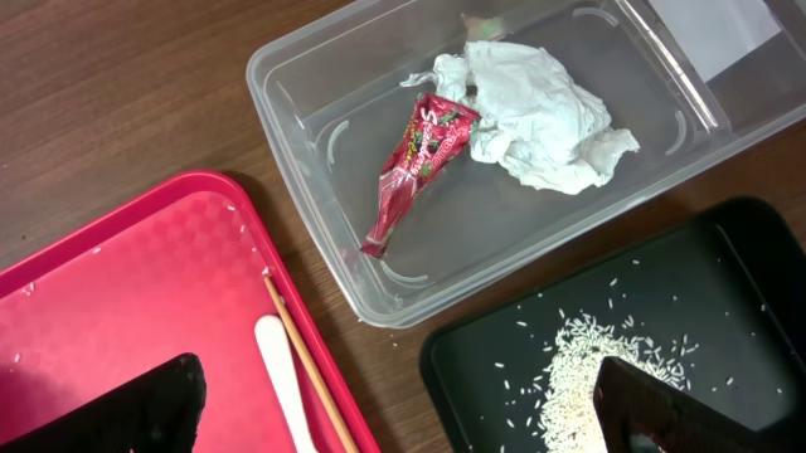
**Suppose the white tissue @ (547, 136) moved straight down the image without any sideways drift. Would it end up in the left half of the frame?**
no

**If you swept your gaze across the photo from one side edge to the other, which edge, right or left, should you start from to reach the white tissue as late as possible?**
left

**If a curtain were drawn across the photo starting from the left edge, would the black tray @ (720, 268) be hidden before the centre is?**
no

